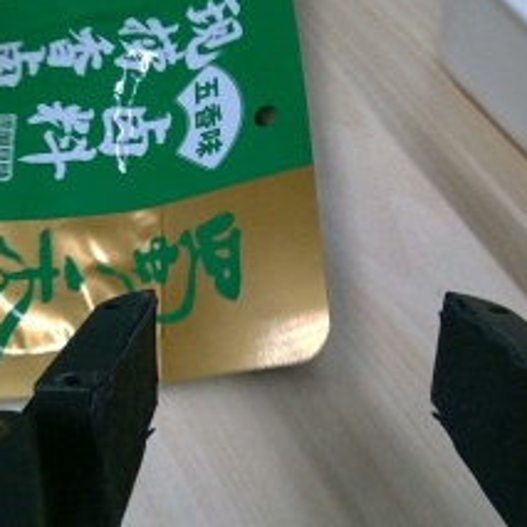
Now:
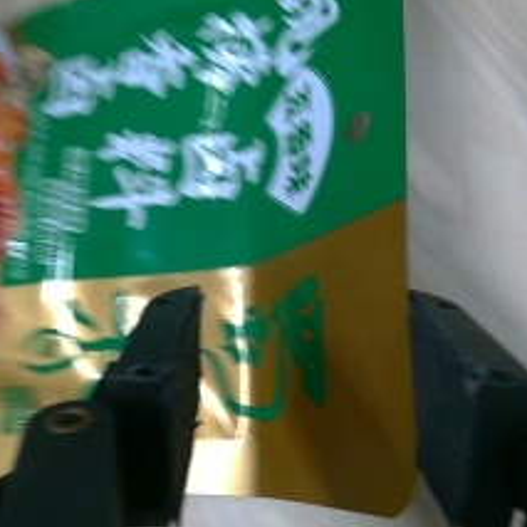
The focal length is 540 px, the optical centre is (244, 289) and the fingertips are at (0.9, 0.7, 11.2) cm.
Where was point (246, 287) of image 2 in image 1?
[157, 223]
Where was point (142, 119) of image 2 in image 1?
[66, 93]
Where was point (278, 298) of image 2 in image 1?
[189, 229]
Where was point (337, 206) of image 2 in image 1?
[247, 165]
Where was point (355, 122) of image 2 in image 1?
[262, 109]
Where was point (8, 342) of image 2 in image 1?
out of view
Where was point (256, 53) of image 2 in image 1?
[166, 49]
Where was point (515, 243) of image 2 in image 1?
[361, 190]
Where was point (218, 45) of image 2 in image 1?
[136, 41]
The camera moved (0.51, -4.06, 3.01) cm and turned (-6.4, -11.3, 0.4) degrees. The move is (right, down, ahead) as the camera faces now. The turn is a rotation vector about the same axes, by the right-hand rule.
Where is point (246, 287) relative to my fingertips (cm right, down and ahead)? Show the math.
In image 1: (157, 223)
Lens distortion: small
With the camera's turn undone = (157, 223) rotated by (6.4, 11.3, -0.4) degrees = (263, 162)
Disparity in y = 162 − 287 = -125 px
Pixels from centre = 162 − 289 = -127 px
Depth = (focal length × move down − pixels from centre × move ahead) / disparity = (540 × (-4.06) − (-127) × 3.01) / (-125) = (-2192.4 − (-382.27)) / (-125) = -1810.13 / (-125) = 14.5 cm
Right of the camera = (x − centre x) × depth / focal length = (246 − 244) × 14.5 / 540 = 0.1 cm
Down from the camera = (y − centre y) × depth / focal length = (287 − 289) × 14.5 / 540 = -0.1 cm
Offset = (right, down, depth) − fingertips = (0.1, -0.1, 14.5) − (0.9, 0.7, 11.2) = (-0.8, -0.8, 3.3) cm
Is that point where the fingertips would close? no
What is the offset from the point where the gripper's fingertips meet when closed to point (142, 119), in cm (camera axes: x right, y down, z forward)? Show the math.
In image 1: (66, 93)
Lens distortion: small
With the camera's turn undone = (66, 93) rotated by (6.4, 11.3, -0.4) degrees = (171, 33)
Disparity in y = 33 − 119 = -86 px
Pixels from centre = 33 − 289 = -256 px
Depth = (focal length × move down − pixels from centre × move ahead) / disparity = (540 × (-4.06) − (-256) × 3.01) / (-86) = (-2192.4 − (-770.56)) / (-86) = -1421.84 / (-86) = 16.5 cm
Right of the camera = (x − centre x) × depth / focal length = (142 − 244) × 16.5 / 540 = -3.1 cm
Down from the camera = (y − centre y) × depth / focal length = (119 − 289) × 16.5 / 540 = -5.2 cm
Offset = (right, down, depth) − fingertips = (-3.1, -5.2, 16.5) − (0.9, 0.7, 11.2) = (-4.0, -5.9, 5.3) cm
Is that point where the fingertips would close? no
